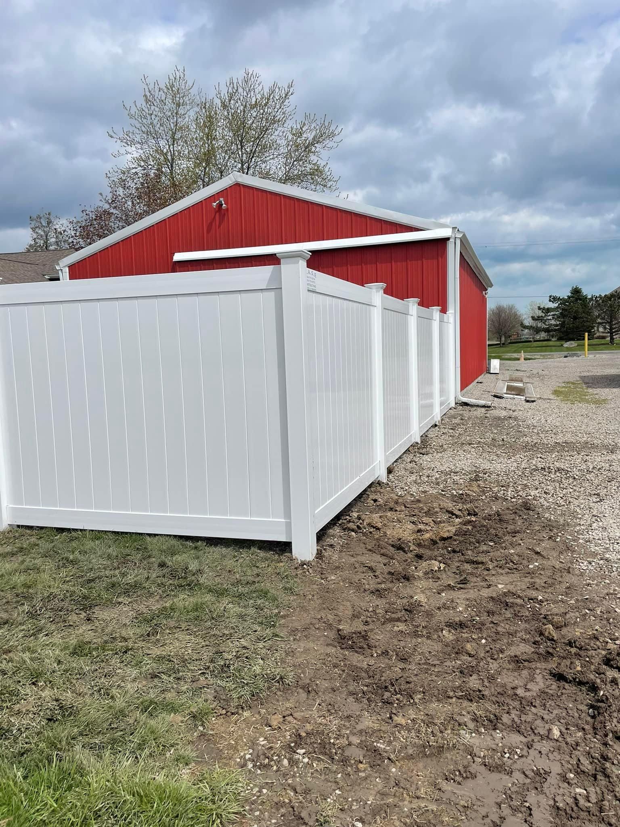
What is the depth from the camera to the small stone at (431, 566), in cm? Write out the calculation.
Edges: (418, 566), (445, 567)
Real size across the view ≈ 17.8 cm
Size in pixels = √((445 - 418)² + (567 - 566)²) = 27 px
Focal length ≈ 600 px
Distance = focal length × real size / size in pixels = 600 × 17.8 / 27 = 395.6 cm
